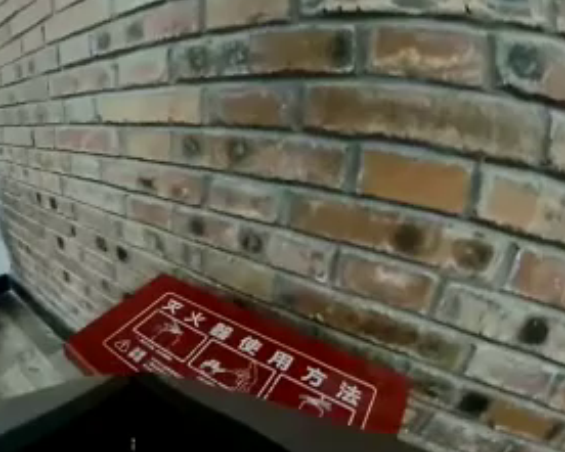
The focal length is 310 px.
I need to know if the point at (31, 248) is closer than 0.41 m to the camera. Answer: Nope
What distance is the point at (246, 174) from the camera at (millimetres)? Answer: 407 mm.
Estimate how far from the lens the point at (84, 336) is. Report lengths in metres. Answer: 0.310 m.
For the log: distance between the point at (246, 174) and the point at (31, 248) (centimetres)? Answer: About 87.2 cm, straight-line.
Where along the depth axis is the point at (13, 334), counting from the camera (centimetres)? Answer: Roughly 80.5 cm from the viewpoint.
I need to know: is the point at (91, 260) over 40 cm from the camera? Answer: Yep
